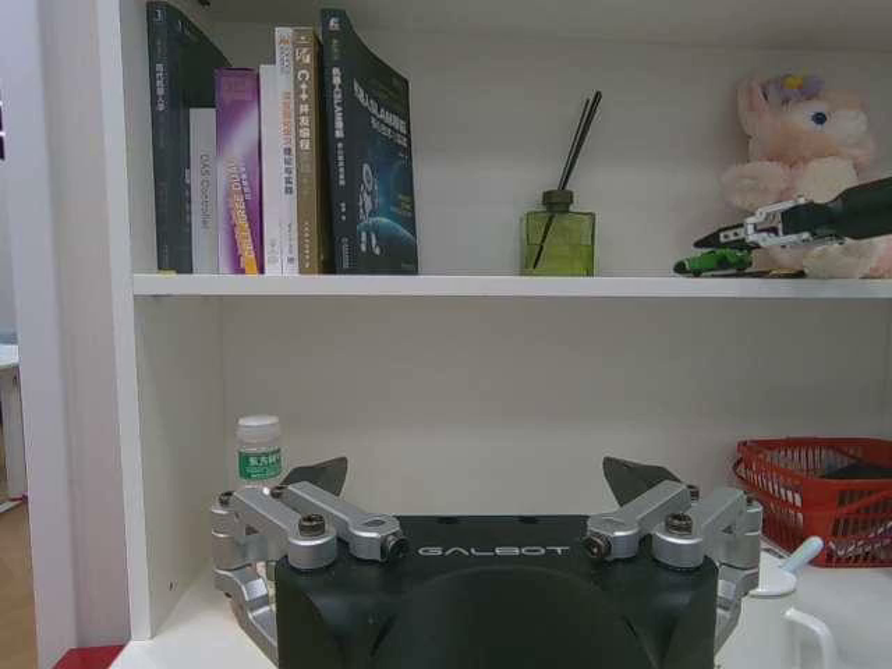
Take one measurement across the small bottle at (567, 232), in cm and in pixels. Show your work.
True span ≈ 9.5 cm
Opposite edges: (521, 232), (594, 232)
Span in pixels = 594 − 521 = 73 px
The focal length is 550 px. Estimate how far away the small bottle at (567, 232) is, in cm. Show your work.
Distance = focal length × true span ÷ span in pixels = 550 × 9.5 ÷ 73 = 71.6 cm
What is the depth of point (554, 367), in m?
0.772
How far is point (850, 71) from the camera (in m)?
0.763
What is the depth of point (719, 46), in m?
0.743
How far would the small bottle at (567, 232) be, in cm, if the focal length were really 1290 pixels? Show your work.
Distance = focal length × true span ÷ span in pixels = 1290 × 9.5 ÷ 73 = 167.9 cm
